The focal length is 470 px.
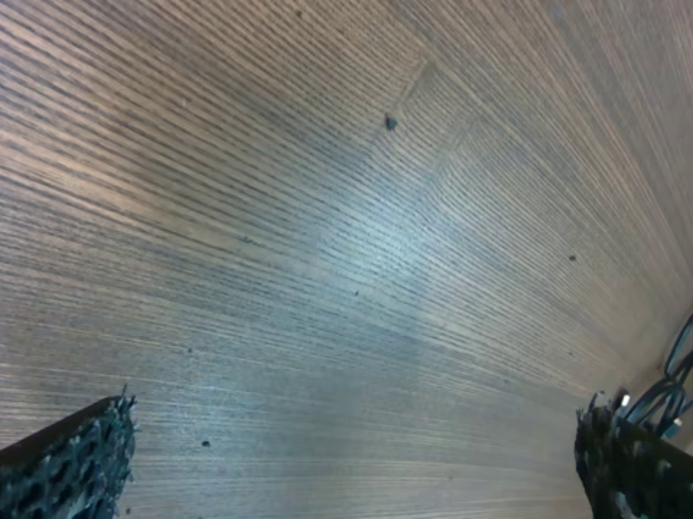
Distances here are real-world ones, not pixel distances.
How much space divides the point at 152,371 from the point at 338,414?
99mm

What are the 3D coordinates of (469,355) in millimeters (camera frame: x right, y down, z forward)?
(73, 57, 273)

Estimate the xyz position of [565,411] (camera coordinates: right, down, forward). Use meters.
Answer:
(0.190, 0.132, 0.398)

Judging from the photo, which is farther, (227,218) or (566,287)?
(566,287)

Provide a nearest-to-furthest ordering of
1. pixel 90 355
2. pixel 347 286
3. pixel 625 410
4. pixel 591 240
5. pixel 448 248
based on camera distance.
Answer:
pixel 90 355 → pixel 347 286 → pixel 448 248 → pixel 591 240 → pixel 625 410

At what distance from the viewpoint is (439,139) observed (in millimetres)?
188

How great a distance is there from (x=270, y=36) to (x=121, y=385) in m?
0.12

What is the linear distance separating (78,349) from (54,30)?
0.09m

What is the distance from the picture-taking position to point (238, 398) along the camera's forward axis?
194mm

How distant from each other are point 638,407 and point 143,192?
557 mm

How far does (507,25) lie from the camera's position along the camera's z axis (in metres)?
0.18

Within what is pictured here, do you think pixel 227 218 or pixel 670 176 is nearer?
pixel 227 218

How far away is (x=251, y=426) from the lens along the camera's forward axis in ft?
0.67

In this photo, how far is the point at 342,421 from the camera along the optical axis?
0.24 m

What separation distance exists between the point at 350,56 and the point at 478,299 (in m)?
0.15

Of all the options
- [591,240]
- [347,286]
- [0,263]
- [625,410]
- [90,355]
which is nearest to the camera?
[0,263]

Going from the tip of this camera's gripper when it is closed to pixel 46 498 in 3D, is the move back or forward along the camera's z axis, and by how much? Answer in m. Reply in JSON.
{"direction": "back", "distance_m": 0.023}

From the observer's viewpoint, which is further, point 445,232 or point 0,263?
point 445,232

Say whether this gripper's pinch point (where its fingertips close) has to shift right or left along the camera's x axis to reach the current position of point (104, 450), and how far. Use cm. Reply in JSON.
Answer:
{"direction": "left", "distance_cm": 4.6}

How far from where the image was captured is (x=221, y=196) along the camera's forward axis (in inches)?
5.96

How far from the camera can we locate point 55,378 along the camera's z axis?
14.9 centimetres

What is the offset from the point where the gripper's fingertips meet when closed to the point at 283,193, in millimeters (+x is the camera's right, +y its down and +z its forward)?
(-24, -57, 68)

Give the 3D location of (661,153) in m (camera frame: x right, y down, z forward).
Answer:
(0.200, -0.067, 0.288)

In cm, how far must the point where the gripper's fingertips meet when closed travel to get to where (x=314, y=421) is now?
13.9

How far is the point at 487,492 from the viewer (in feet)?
1.26

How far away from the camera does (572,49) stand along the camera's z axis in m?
0.20
